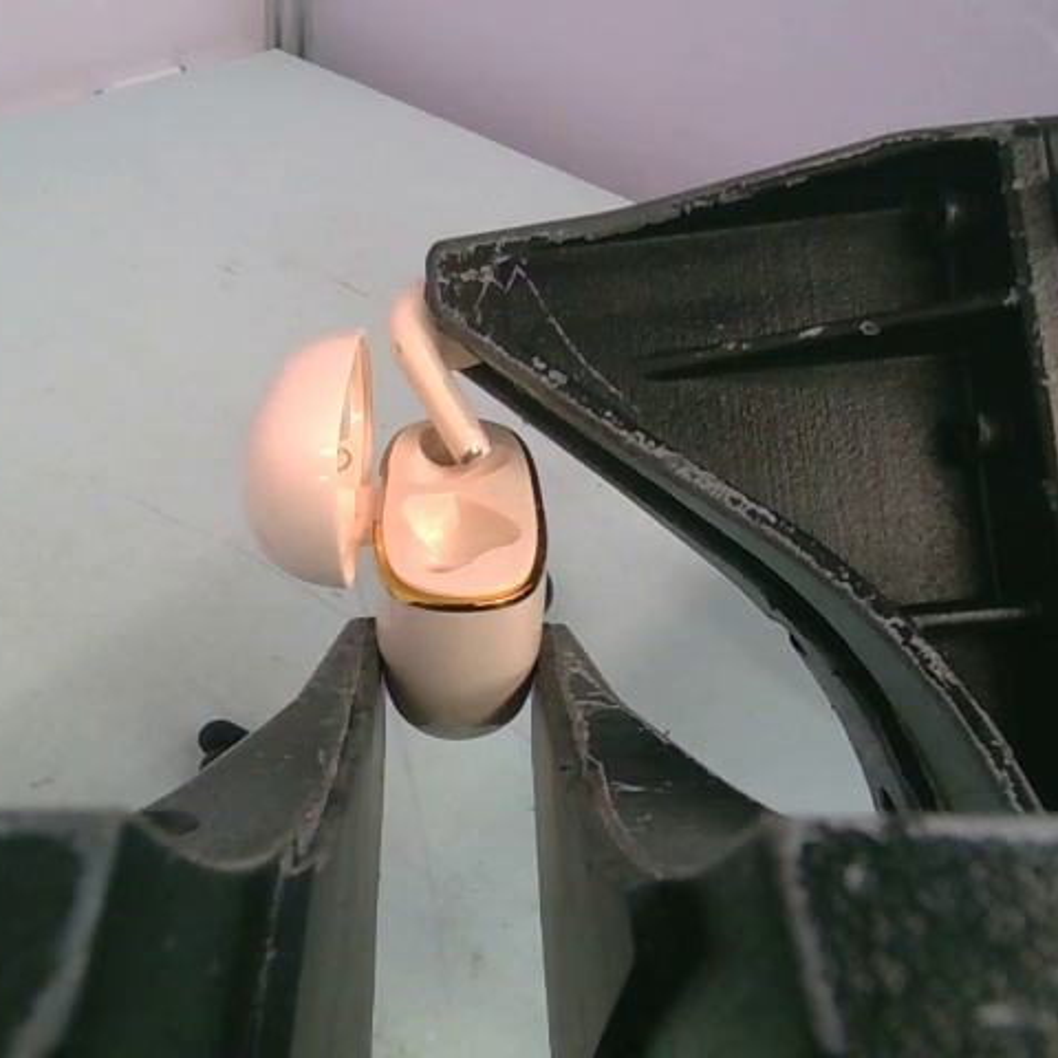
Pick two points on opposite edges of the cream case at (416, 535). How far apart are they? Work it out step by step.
Physical size ≈ 5.7 cm
Edge pixels: (302, 349), (521, 706)
Size in the image = sqrt((521 - 302)^2 + (706 - 349)^2) = 419 px
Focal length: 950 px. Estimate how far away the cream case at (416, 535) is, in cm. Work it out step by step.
Distance = focal length * physical size / size in the image = 950 * 5.7 / 419 = 12.9 cm
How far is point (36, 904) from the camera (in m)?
0.034
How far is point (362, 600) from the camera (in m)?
0.385
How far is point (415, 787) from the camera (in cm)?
32.8
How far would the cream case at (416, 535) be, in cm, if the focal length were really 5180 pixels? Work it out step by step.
Distance = focal length * physical size / size in the image = 5180 * 5.7 / 419 = 70.5 cm
